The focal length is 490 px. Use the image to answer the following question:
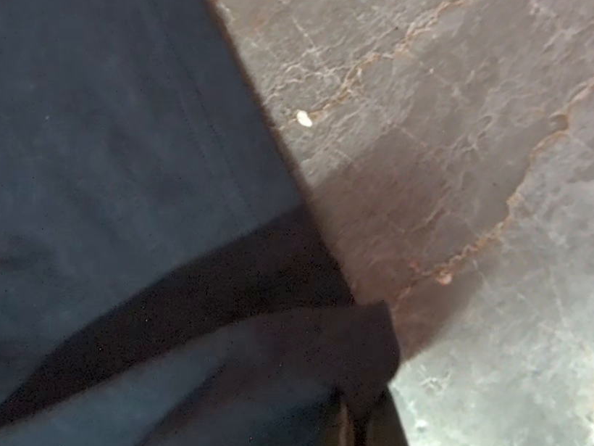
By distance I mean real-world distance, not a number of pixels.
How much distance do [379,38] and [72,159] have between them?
110mm

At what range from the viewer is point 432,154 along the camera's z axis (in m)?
0.147

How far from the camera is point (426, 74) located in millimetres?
146

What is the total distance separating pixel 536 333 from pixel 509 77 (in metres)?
0.071

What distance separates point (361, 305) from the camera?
15.7cm

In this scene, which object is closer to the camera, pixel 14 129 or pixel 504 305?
pixel 504 305

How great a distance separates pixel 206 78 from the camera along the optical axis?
0.167 meters

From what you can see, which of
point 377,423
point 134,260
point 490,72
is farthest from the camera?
point 134,260

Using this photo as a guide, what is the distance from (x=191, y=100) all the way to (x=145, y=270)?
0.054 meters

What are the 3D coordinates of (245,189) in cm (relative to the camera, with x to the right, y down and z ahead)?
(-1.6, -1.1, 16.5)

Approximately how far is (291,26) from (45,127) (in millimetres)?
90

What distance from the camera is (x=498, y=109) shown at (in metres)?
0.140

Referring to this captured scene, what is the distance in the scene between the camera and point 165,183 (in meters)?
0.170

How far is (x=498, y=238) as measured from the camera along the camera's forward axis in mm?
143

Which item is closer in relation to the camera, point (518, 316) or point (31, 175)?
point (518, 316)

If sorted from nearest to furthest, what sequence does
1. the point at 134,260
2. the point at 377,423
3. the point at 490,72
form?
1. the point at 377,423
2. the point at 490,72
3. the point at 134,260

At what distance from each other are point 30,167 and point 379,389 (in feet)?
0.434

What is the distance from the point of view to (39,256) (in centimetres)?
17.3

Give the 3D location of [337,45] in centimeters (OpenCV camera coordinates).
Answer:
(1.3, -5.5, 15.4)

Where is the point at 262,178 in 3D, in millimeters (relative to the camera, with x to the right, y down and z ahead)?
(-11, -15, 164)

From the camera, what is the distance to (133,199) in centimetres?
17.1

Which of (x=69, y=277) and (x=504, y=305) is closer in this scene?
(x=504, y=305)

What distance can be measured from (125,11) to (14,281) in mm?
91
